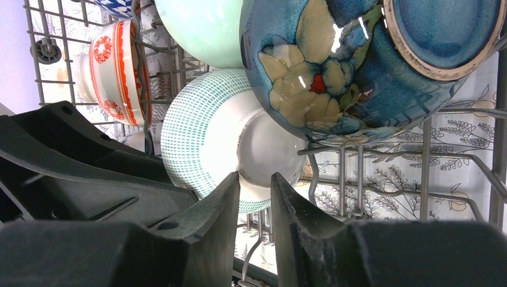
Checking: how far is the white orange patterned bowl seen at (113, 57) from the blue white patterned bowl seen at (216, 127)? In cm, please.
About 14.0 centimetres
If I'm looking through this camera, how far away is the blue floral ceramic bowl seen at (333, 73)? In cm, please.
About 10.1 centimetres
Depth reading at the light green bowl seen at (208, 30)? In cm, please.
About 16.9 centimetres
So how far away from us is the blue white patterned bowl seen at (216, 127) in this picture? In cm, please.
About 16.0 centimetres
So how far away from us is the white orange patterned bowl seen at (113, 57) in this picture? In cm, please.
About 22.8 centimetres
